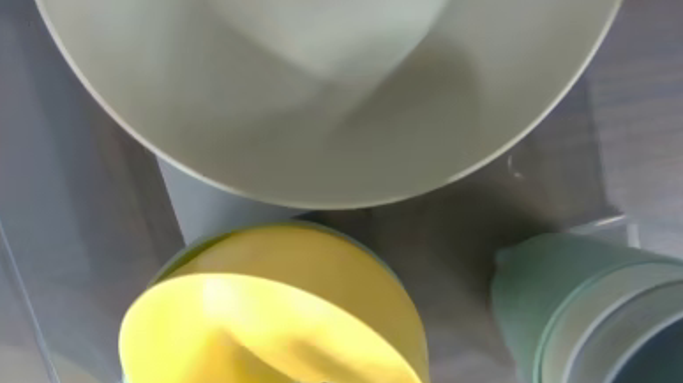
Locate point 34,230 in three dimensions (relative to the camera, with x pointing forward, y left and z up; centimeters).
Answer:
(27.1, 14.9, -1.9)

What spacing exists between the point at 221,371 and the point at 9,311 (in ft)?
0.40

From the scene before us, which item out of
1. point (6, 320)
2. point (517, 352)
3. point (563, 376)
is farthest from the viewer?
point (6, 320)

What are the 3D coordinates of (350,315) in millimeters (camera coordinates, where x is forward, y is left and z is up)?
(184, -3, -40)

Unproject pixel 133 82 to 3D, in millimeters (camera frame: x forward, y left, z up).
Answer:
(204, 75, 39)

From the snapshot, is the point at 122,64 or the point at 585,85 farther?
the point at 585,85

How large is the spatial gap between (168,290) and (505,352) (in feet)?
0.59

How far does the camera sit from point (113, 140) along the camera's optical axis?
26.8cm

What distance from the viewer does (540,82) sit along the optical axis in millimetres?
208

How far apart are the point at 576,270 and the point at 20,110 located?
250 millimetres

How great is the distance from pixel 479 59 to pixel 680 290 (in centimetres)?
11.1

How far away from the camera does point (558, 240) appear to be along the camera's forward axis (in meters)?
0.26

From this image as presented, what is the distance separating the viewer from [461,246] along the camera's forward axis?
28.6cm

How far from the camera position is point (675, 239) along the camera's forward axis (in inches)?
11.55

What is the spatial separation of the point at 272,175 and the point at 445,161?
6.3cm

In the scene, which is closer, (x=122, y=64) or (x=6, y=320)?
(x=122, y=64)

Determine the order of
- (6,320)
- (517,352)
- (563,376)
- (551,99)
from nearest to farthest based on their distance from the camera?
(563,376) → (551,99) → (517,352) → (6,320)

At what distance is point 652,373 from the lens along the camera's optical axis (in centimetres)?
20.6

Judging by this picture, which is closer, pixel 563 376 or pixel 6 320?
pixel 563 376

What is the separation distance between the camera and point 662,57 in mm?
279

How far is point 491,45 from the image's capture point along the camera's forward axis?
22.8cm

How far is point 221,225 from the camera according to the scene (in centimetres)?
27.5

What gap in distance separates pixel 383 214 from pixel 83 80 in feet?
0.49
